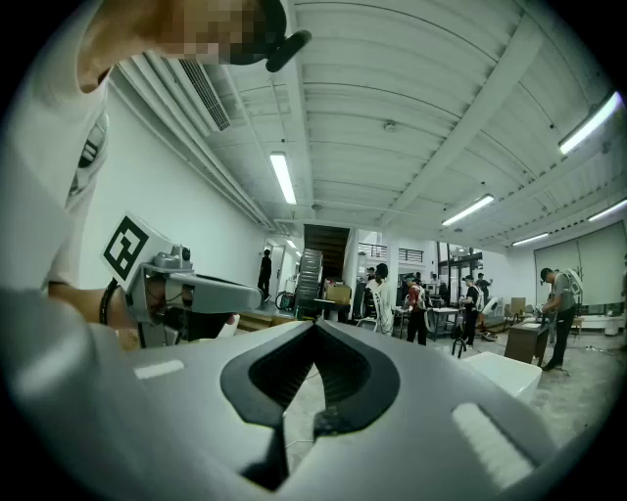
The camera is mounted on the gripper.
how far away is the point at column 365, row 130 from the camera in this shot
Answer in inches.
Roughly 53.0 in

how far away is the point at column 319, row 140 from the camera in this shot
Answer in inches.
Roughly 62.3 in

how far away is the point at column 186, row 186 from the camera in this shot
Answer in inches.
Roughly 68.4 in

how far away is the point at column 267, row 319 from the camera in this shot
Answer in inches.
Roughly 117.2 in

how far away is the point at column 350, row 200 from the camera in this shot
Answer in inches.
Roughly 111.7 in

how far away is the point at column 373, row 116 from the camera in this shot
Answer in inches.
Roughly 45.7 in

